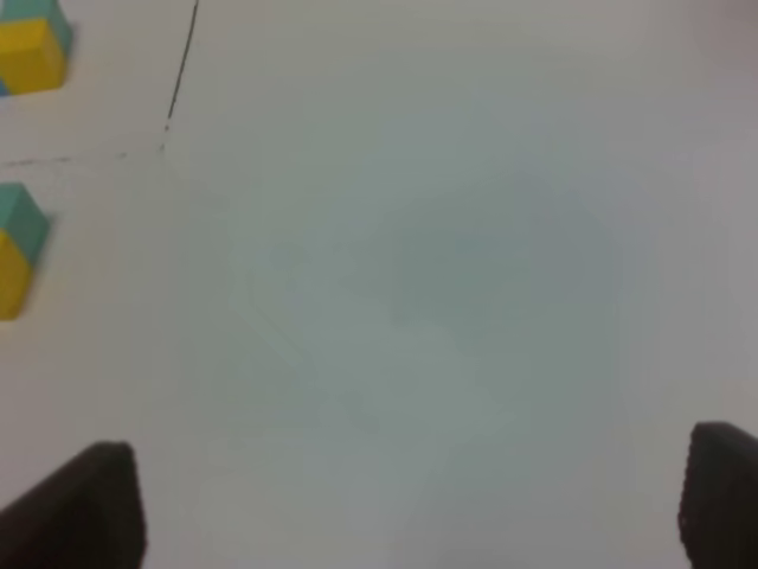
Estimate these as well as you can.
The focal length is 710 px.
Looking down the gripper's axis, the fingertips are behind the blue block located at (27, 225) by 34.3 cm.
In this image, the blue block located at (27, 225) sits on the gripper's left.
